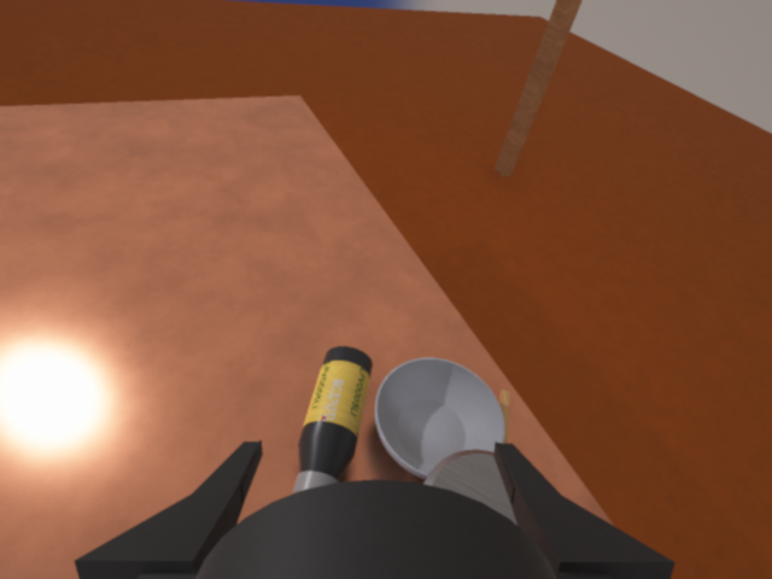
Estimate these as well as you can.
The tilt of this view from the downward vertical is 45 degrees.
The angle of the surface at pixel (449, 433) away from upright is 90 degrees.
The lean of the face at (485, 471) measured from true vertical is 90 degrees.
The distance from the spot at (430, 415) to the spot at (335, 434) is 4 inches.
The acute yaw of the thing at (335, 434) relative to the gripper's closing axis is 81 degrees.
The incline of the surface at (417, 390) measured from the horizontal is 40 degrees.
